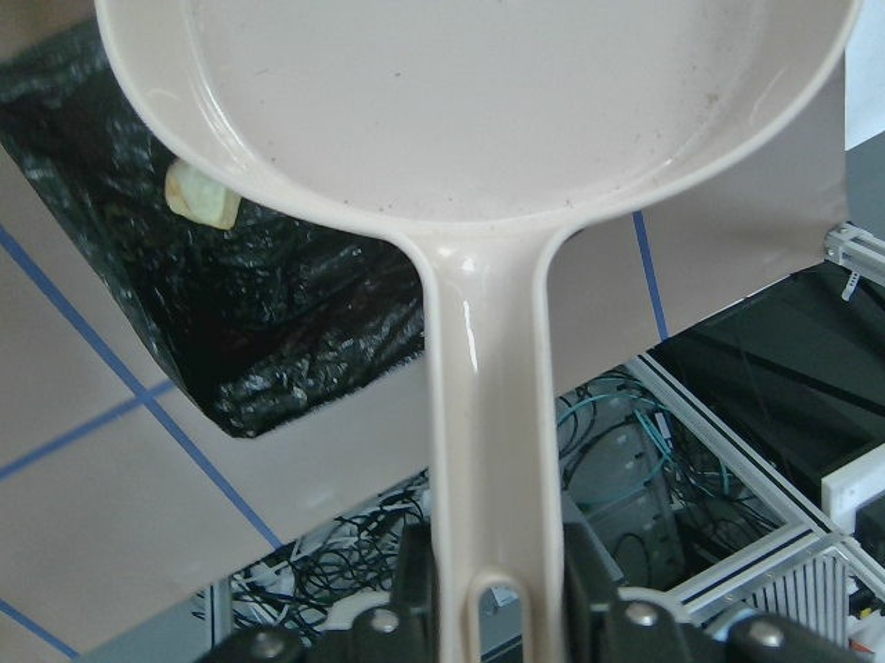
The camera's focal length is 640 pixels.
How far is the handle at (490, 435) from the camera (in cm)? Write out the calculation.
True size ≈ 8.0 cm
Endpoints: (484, 238), (496, 584)
Size in the image = sqrt((496 - 484)^2 + (584 - 238)^2) = 346 px
Distance = focal length * true size / size in the image = 640 * 8.0 / 346 = 14.8 cm
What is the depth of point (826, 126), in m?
0.649
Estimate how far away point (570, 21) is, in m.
0.209
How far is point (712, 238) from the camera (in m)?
0.664
